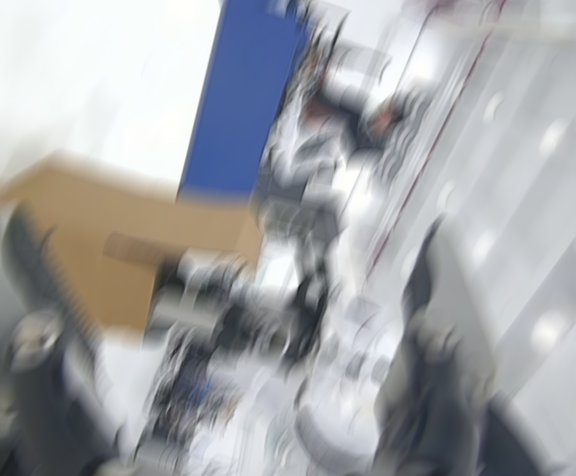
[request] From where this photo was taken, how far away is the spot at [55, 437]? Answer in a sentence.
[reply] Its depth is about 2.5 inches.
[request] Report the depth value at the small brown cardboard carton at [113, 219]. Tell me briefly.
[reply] About 10.1 inches from the camera.
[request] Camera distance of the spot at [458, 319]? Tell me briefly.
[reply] About 3.8 inches from the camera.
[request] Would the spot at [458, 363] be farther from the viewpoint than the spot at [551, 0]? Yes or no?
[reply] no
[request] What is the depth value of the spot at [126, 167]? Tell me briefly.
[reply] Estimated at 18.7 inches.
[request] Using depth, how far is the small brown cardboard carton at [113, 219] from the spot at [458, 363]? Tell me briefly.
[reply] Straight line: 8.9 inches.
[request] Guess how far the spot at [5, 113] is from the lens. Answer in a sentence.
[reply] The camera is 9.2 inches from the spot at [5, 113].
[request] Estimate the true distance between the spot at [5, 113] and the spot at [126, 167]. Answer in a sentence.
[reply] It's about 9.5 inches.
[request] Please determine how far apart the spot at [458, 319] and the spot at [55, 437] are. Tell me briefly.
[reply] Straight line: 3.3 inches.
